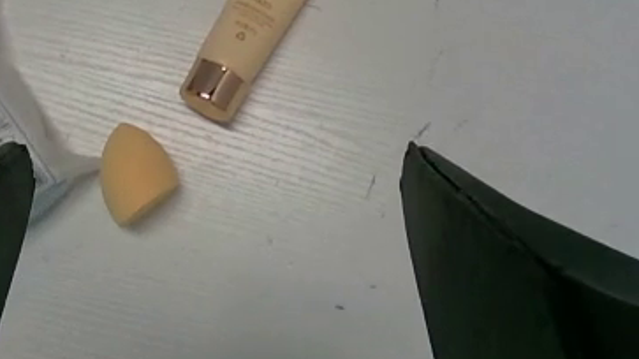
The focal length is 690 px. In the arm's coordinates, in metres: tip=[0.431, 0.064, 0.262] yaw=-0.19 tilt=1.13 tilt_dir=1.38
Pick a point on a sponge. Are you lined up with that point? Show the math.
Sponge: pixel (136, 169)
Where the gripper would land if lowered vertically: (238, 219)
Offset right in the image: about -0.053 m
Offset up in the image: about 0.023 m
Image right, in the arm's axes = (cos(yaw), sin(yaw)) = (cos(-0.19), sin(-0.19)) = (0.982, -0.189)
Image up, in the arm's axes = (-sin(yaw), cos(yaw)) = (0.189, 0.982)
Move = offset right * image right + offset up * image up = -0.053 * (0.982, -0.189) + 0.023 * (0.189, 0.982) = (-0.048, 0.033) m
Goal = tip + move = (0.431, 0.064) + (-0.048, 0.033) = (0.383, 0.097) m
Distance to move = sqrt((-0.048)^2 + 0.033^2) = 0.058 m
Lined up (within 0.02 m)? 0.058 >= 0.02, so no
